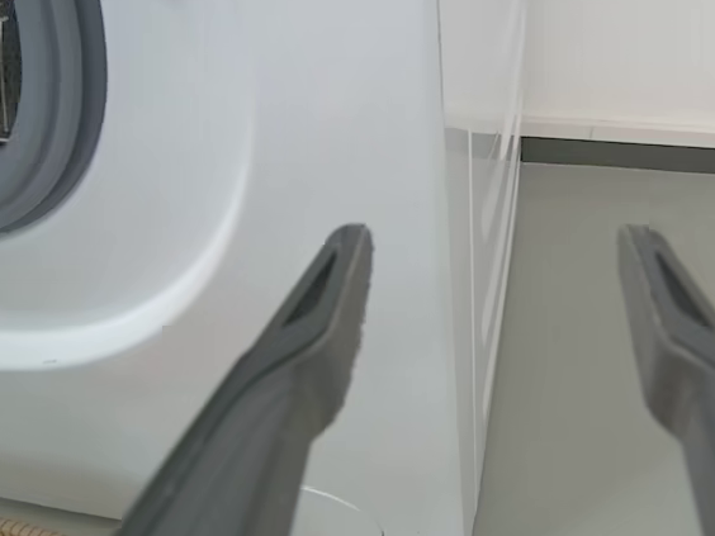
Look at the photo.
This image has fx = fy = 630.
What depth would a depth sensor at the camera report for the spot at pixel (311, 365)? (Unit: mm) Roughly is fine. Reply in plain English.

Maybe 89 mm.

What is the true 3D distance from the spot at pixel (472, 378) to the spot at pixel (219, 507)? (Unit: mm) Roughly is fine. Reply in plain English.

About 316 mm.

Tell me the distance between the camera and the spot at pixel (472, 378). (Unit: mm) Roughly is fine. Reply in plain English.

The spot at pixel (472, 378) sits about 375 mm away.

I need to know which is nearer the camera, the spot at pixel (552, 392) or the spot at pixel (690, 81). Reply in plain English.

Should be the spot at pixel (552, 392).

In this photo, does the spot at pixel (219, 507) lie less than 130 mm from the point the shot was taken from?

Yes.

